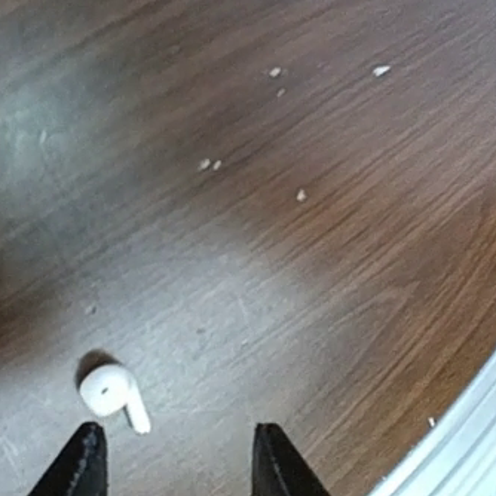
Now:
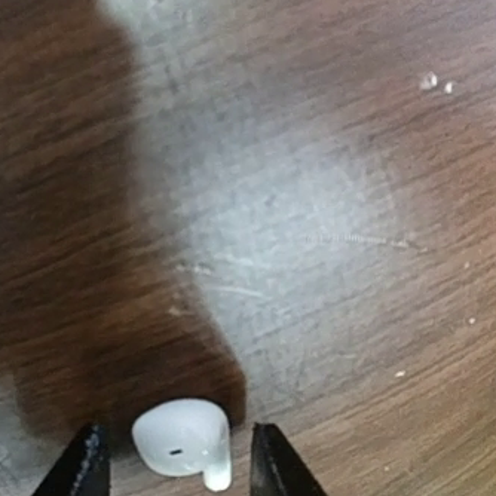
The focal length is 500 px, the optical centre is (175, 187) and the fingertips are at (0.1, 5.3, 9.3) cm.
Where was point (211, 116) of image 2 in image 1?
[87, 206]
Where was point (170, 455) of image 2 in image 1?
[101, 395]
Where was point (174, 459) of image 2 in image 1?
[105, 399]
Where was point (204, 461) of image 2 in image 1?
[126, 398]
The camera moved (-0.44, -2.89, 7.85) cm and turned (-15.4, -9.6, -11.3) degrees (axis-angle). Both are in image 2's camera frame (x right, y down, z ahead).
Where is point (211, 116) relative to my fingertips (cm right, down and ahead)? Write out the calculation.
Match in image 1: (87, 206)
Lens distortion: small
With the camera's turn undone = (87, 206) rotated by (15.4, 9.6, 11.3) degrees = (182, 61)
Parallax in y = 61 - 116 = -55 px
Pixels from centre = 61 - 187 = -126 px
Depth = (focal length * move down - pixels from centre * move ahead) / parallax = (500 * (-2.89) - (-126) * 7.85) / (-55) = (-1445 - (-989.1)) / (-55) = -455.9 / (-55) = 8.3 cm
Right of the camera = (x - centre x) * depth / focal length = (211 - 175) * 8.3 / 500 = 0.6 cm
Down from the camera = (y - centre y) * depth / focal length = (116 - 187) * 8.3 / 500 = -1.2 cm
From the fingertips = (right, down, depth) - fingertips = (0.6, -1.2, 8.3) - (0.1, 5.3, 9.3) = (0.5, -6.5, -1.0) cm
Between the fingers? no
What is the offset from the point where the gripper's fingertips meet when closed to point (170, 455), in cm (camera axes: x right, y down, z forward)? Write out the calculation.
Match in image 1: (101, 395)
Lens distortion: noticeable, but triangulation still works here
With the camera's turn undone = (101, 395) rotated by (15.4, 9.6, 11.3) degrees = (164, 240)
Parallax in y = 240 - 455 = -215 px
Pixels from centre = 240 - 187 = 53 px
Depth = (focal length * move down - pixels from centre * move ahead) / parallax = (500 * (-2.89) - 53 * 7.85) / (-215) = (-1445 - 416.05) / (-215) = -1861.05 / (-215) = 8.7 cm
Right of the camera ~ -0.1 cm
Down from the camera ~ 5.1 cm
From the fingertips = (right, down, depth) - fingertips = (-0.1, 5.1, 8.7) - (0.1, 5.3, 9.3) = (-0.2, -0.2, -0.6) cm
Between the fingers? yes
